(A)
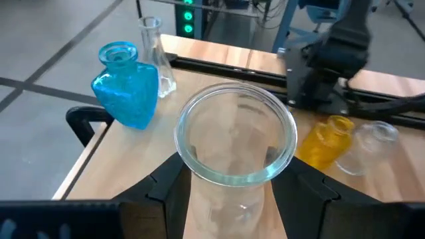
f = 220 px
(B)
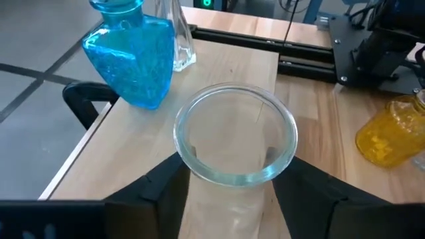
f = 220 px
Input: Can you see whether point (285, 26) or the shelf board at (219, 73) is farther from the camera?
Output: point (285, 26)
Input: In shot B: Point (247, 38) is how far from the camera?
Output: 13.7 inches
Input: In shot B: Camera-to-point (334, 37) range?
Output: 14.7 inches
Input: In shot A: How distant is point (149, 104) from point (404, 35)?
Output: 119.4 inches
